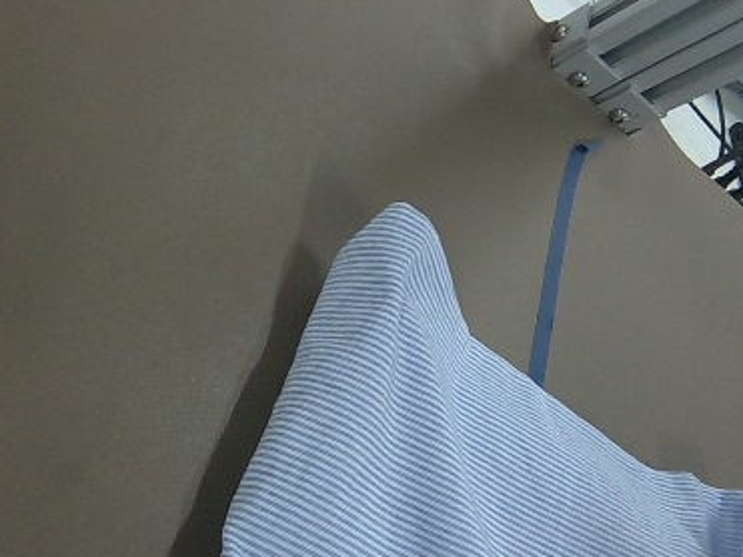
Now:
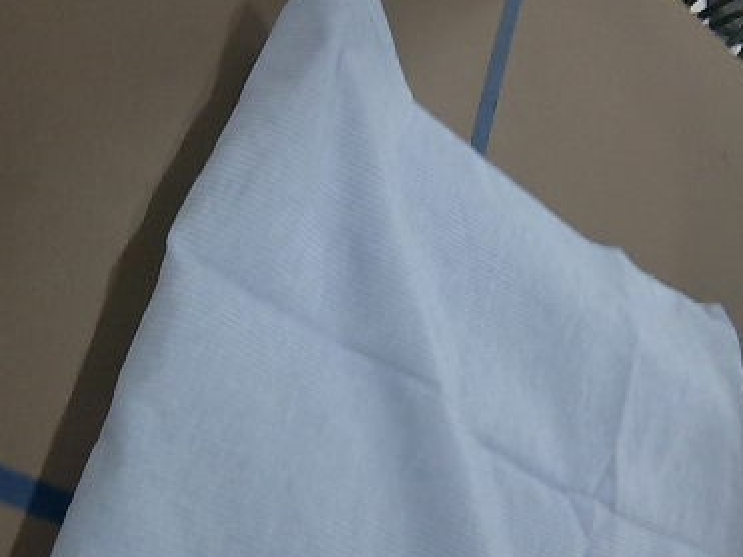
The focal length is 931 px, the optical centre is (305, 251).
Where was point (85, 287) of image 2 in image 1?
out of view
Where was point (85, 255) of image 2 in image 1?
[126, 556]
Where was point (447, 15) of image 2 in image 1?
[501, 234]
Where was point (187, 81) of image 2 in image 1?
[236, 338]
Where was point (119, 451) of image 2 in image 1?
out of view
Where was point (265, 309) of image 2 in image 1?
out of view
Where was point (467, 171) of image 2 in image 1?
[530, 409]
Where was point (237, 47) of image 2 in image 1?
[288, 293]
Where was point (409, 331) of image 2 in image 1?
out of view
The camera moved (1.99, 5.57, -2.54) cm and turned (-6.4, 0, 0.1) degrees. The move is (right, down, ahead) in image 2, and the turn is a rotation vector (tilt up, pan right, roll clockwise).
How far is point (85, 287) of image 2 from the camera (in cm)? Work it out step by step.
In image 1: out of view, so can't triangulate
Estimated depth ~ 29.6 cm
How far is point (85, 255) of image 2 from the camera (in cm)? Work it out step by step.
In image 1: (126, 556)
Lens distortion: small
With the camera's turn undone = (126, 556) rotated by (6.4, 0, -0.1) degrees = (132, 445)
Parallax in y = 445 - 255 = 190 px
Pixels from centre = 445 - 251 = 194 px
Depth = (focal length * move down - pixels from centre * move ahead) / parallax = (931 * 5.57 - 194 * (-2.54)) / 190 = (5185.67 - (-492.76)) / 190 = 5678.43 / 190 = 29.9 cm
